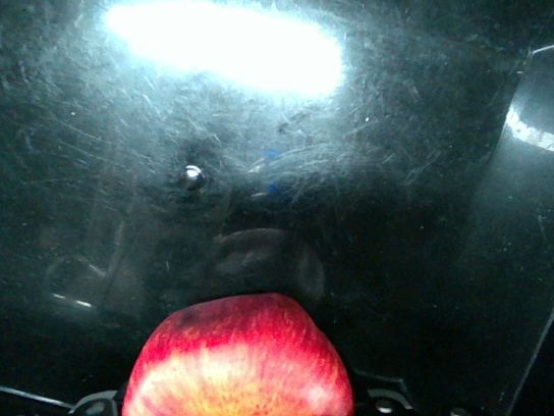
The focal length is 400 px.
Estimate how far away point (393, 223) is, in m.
0.150
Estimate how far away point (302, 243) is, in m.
0.153
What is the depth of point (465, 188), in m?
0.147
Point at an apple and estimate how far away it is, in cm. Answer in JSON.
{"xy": [238, 376], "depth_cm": 9.7}
